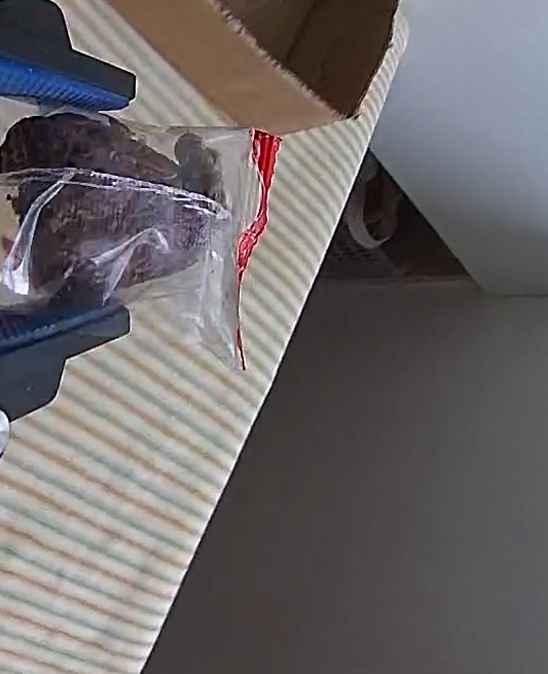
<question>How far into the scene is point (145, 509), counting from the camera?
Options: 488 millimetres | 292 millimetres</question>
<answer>292 millimetres</answer>
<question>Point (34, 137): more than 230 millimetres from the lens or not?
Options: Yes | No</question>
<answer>No</answer>
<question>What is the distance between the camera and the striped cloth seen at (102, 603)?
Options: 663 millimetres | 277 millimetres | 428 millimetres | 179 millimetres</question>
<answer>277 millimetres</answer>
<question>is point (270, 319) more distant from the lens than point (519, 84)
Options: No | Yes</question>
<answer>No</answer>
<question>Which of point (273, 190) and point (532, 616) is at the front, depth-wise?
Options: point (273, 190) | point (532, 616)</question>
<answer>point (273, 190)</answer>
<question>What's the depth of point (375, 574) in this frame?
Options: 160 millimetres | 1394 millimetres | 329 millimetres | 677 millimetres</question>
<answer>677 millimetres</answer>
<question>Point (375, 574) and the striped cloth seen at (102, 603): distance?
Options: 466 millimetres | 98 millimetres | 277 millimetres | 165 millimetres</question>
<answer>466 millimetres</answer>
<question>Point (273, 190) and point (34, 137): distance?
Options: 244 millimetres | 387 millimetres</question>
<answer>244 millimetres</answer>
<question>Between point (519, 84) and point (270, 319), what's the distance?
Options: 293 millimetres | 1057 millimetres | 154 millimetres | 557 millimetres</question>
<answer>293 millimetres</answer>
